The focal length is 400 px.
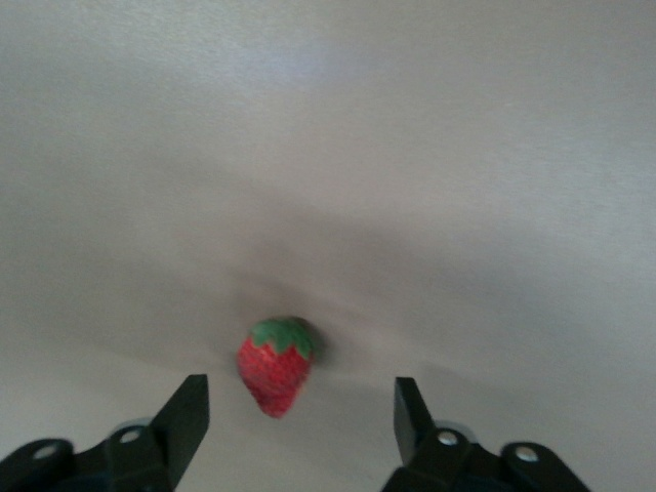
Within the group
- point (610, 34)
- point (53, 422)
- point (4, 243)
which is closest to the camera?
point (610, 34)

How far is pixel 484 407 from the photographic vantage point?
0.608 feet

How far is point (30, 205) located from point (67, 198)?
0.016 metres

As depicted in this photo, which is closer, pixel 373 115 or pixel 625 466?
pixel 373 115

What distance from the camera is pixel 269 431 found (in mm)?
190

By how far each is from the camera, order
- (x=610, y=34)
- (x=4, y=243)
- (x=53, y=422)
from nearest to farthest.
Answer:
(x=610, y=34), (x=4, y=243), (x=53, y=422)

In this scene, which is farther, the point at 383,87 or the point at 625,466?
the point at 625,466

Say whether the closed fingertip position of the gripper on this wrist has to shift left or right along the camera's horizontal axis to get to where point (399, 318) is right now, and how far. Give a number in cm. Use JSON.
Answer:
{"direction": "right", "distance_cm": 4.1}

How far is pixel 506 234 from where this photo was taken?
16.5cm

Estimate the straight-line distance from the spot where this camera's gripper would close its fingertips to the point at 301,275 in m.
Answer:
0.048

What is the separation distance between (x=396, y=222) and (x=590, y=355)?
0.109 metres

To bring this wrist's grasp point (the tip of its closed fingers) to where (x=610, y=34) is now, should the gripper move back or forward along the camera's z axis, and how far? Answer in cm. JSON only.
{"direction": "back", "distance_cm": 1.8}

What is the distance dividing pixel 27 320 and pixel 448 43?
0.700 ft

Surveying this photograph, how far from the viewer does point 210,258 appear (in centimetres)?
16.9

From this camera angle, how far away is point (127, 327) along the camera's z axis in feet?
0.583

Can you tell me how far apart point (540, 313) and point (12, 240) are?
23.0 cm

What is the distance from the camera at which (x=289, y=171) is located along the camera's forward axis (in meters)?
0.160

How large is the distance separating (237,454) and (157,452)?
9.8 cm

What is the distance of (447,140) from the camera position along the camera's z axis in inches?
6.15

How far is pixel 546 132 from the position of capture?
155mm

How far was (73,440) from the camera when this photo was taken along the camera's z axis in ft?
0.633

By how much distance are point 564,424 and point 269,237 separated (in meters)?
0.164

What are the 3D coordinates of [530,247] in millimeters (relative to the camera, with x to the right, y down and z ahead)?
(84, 0, 166)

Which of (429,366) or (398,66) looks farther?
(429,366)

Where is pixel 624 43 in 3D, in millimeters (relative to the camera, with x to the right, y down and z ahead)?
(109, -76, 146)

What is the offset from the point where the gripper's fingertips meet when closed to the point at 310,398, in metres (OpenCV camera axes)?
(0.001, 0.011, 0.022)

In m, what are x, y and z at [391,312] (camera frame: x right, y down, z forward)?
(0.027, 0.028, 0.175)
